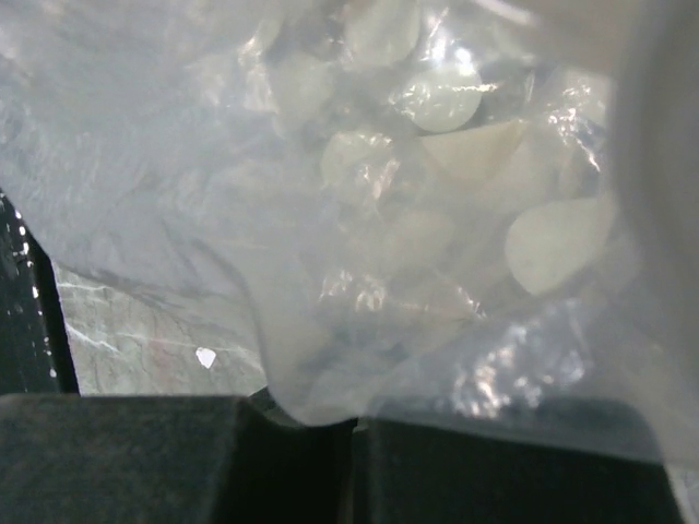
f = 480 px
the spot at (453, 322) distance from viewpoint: 6.7 inches
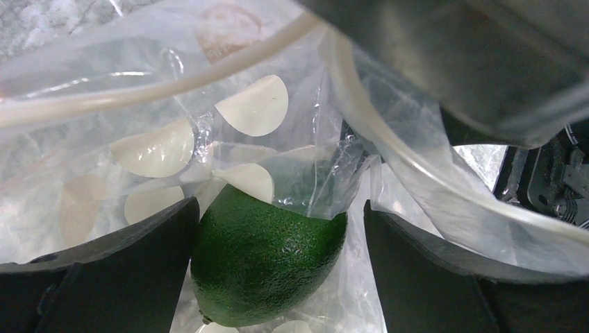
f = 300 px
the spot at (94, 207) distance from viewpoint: 6.1 inches
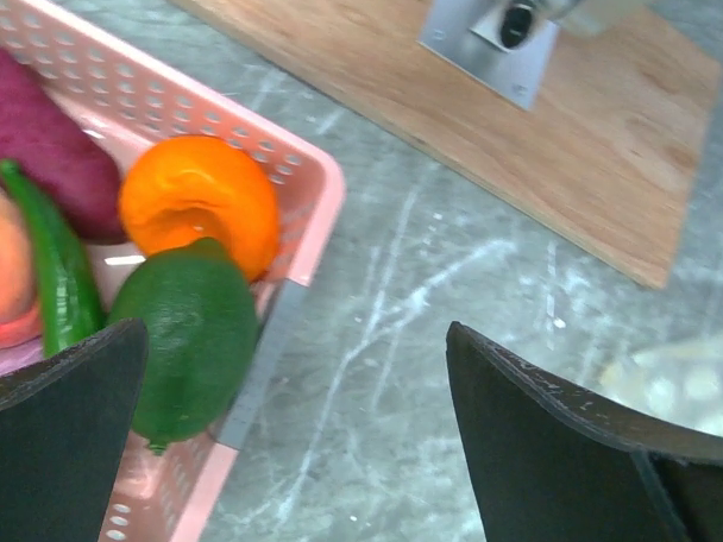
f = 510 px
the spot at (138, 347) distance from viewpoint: 5.4 inches
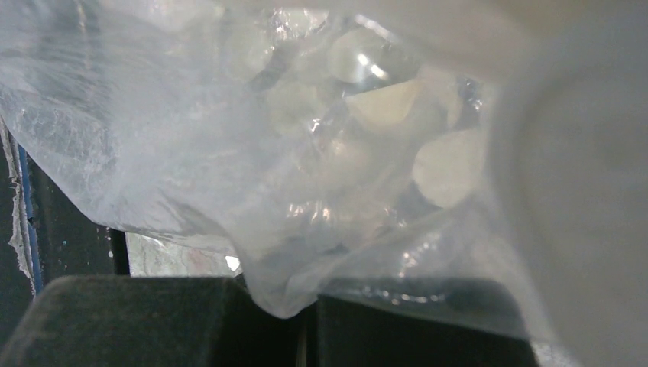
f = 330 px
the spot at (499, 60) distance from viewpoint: 6.5 inches
